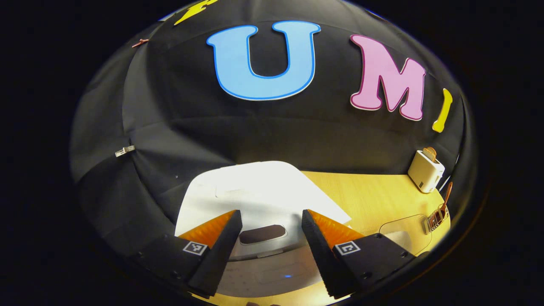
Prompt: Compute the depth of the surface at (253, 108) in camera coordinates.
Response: About 396 mm.

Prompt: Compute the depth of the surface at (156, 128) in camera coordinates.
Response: About 452 mm.

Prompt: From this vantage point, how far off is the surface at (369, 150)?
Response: About 434 mm.

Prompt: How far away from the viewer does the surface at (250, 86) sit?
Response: About 338 mm.

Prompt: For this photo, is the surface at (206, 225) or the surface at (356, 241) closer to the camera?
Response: The surface at (356, 241).

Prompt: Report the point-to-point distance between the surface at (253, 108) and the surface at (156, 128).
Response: About 485 mm.

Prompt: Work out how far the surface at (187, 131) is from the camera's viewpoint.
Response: About 501 mm.

